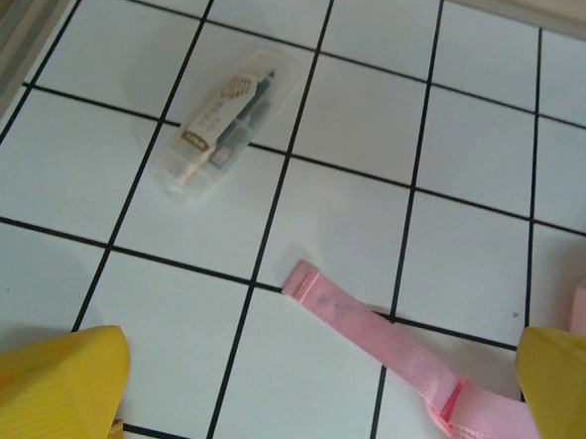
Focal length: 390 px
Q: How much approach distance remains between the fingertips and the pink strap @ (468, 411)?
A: Approx. 3.3in
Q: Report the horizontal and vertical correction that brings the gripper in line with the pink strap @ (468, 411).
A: 3.5in to the right / 5.6in down
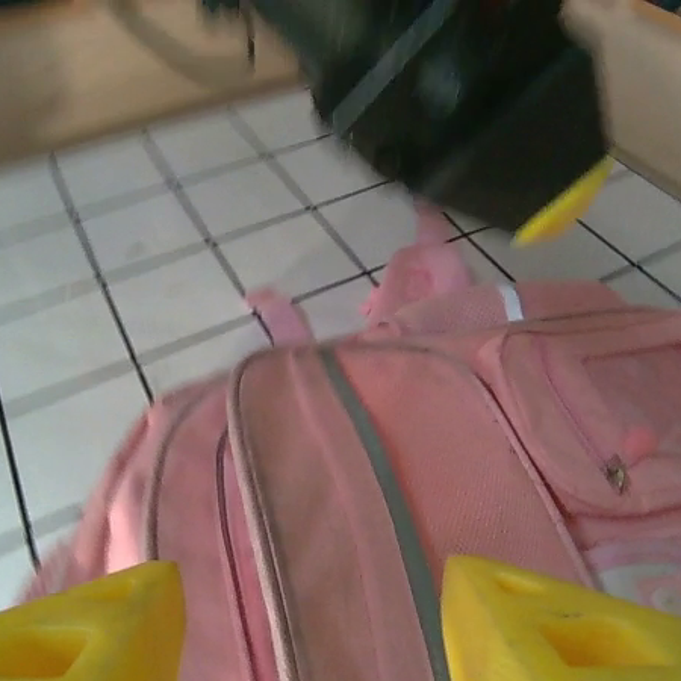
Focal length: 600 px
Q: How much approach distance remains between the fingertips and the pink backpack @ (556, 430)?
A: Approx. 8.0in
